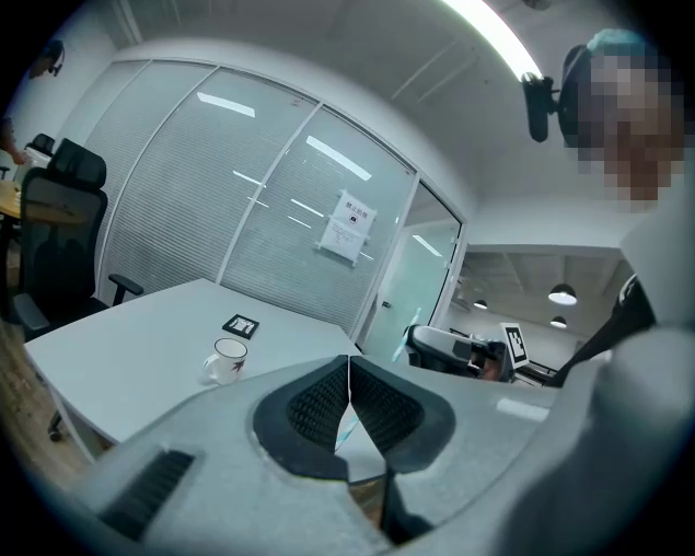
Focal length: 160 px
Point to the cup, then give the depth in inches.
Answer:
(224,361), 11 inches
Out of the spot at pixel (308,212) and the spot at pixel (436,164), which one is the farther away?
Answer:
The spot at pixel (436,164).
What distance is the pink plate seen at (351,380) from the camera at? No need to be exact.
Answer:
No pink plate visible.
